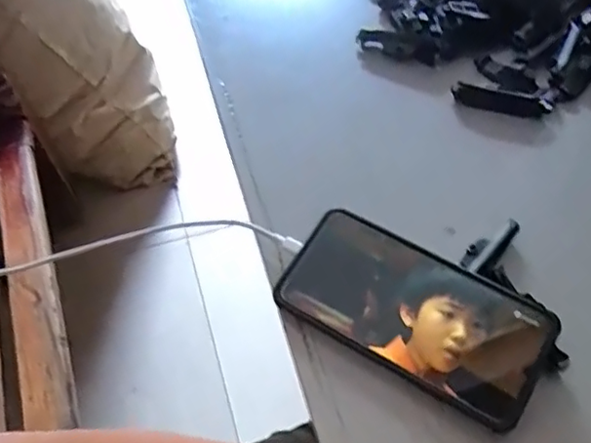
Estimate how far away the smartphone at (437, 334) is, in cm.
38.1
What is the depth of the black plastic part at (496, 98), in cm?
50.8
